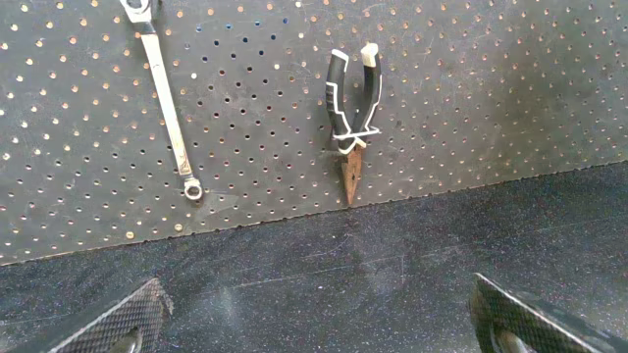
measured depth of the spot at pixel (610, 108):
38.1 cm.
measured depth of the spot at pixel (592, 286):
26.4 cm.
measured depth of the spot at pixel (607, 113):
38.3 cm.
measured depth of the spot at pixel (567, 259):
29.1 cm.
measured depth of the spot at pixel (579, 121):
38.2 cm.
